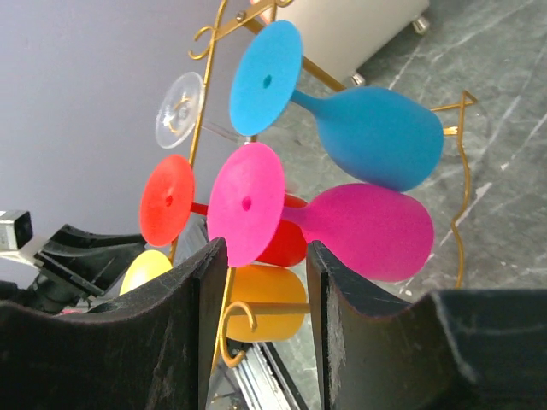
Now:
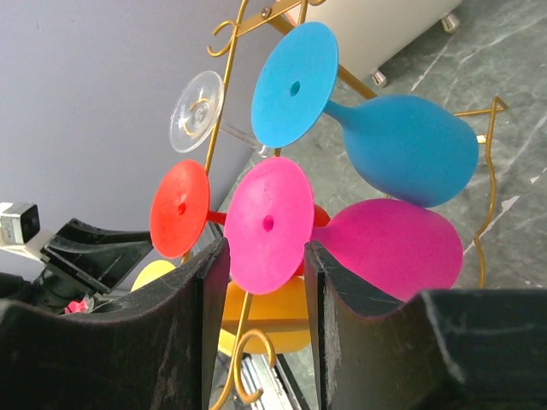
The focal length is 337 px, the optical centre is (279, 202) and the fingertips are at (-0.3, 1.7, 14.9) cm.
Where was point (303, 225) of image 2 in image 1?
[277, 203]
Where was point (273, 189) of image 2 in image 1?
[249, 172]
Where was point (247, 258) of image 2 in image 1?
[229, 236]
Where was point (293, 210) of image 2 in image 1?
[268, 190]
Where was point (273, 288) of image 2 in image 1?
[250, 259]
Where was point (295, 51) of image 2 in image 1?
[266, 48]
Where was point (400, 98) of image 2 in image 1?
[367, 89]
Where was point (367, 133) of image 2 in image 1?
[337, 122]
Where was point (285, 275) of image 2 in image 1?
[261, 246]
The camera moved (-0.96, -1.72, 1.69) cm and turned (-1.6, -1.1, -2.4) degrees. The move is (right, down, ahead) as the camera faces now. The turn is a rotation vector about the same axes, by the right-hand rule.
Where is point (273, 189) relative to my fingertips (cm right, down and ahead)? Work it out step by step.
In image 1: (249, 172)
Lens distortion: small
Corrected for the turn = (249, 172) rotated by (1.6, 1.1, 2.4) degrees = (257, 161)
Parallax in y = 161 - 189 = -28 px
Pixels from centre = 161 - 202 = -41 px
Depth = (focal length × move down - pixels from centre × move ahead) / parallax = (337 × (-1.72) - (-41) × 1.69) / (-28) = (-579.64 - (-69.29)) / (-28) = -510.35 / (-28) = 18.2 cm
Right of the camera = (x - centre x) × depth / focal length = (273 - 279) × 18.2 / 337 = -0.3 cm
Down from the camera = (y - centre y) × depth / focal length = (189 - 202) × 18.2 / 337 = -0.7 cm
From the fingertips = (right, down, depth) - fingertips = (-0.3, -0.7, 18.2) - (-0.3, 1.7, 14.9) = (0.0, -2.4, 3.3) cm
Would the fingertips close on that exact spot? no
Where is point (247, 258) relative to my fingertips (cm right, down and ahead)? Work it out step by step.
In image 1: (229, 236)
Lens distortion: small
Corrected for the turn = (229, 236) rotated by (1.6, 1.1, 2.4) degrees = (235, 224)
Parallax in y = 224 - 258 = -34 px
Pixels from centre = 224 - 202 = 22 px
Depth = (focal length × move down - pixels from centre × move ahead) / parallax = (337 × (-1.72) - 22 × 1.69) / (-34) = (-579.64 - 37.18) / (-34) = -616.82 / (-34) = 18.1 cm
Right of the camera = (x - centre x) × depth / focal length = (247 - 279) × 18.1 / 337 = -1.7 cm
Down from the camera = (y - centre y) × depth / focal length = (258 - 202) × 18.1 / 337 = 3.0 cm
From the fingertips = (right, down, depth) - fingertips = (-1.7, 3.0, 18.1) - (-0.3, 1.7, 14.9) = (-1.4, 1.3, 3.2) cm
Would the fingertips close on that exact spot? no
